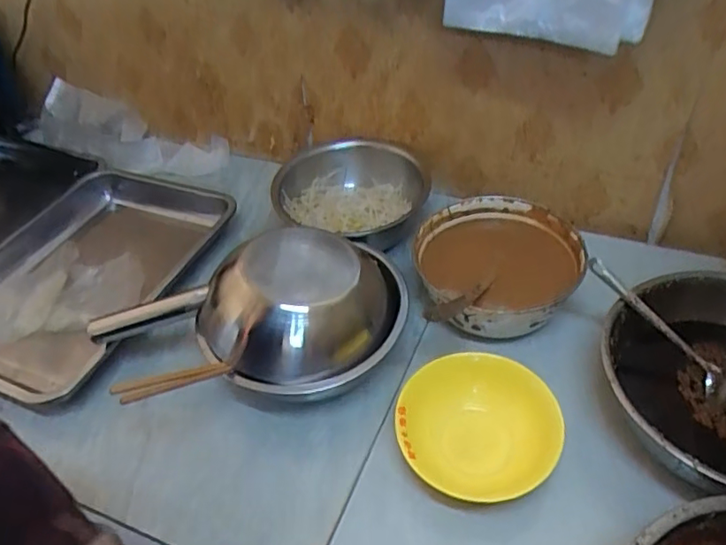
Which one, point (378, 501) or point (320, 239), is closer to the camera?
point (378, 501)

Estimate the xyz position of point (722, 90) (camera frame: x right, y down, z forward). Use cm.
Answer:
(40.2, -20.3, 62.8)

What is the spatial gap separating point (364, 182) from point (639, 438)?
528 millimetres

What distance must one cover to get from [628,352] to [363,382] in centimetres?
32.3

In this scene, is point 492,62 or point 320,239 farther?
point 492,62

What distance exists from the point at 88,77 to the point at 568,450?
97.5 centimetres

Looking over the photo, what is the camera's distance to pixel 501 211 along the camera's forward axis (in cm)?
75.5

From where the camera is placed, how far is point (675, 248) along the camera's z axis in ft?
2.575

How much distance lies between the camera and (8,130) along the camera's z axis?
1.059 meters

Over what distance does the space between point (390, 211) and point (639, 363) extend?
1.269 ft

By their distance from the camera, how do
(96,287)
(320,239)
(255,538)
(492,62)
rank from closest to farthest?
1. (255,538)
2. (320,239)
3. (492,62)
4. (96,287)

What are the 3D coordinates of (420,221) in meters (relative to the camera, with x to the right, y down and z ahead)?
(0.076, -0.067, 0.754)

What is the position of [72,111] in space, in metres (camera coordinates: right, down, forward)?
(-0.506, -0.280, 1.010)

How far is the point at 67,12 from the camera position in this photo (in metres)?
0.911

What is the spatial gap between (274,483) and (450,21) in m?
0.572

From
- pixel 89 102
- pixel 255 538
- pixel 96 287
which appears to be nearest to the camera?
pixel 255 538

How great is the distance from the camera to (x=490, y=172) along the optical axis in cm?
83.6

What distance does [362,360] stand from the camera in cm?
59.4

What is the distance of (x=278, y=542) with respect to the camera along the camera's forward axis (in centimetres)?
54.8

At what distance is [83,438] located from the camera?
25.70 inches

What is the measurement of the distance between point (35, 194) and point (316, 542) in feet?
2.951

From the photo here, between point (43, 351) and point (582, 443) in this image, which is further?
point (43, 351)

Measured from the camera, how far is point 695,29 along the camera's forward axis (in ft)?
1.949
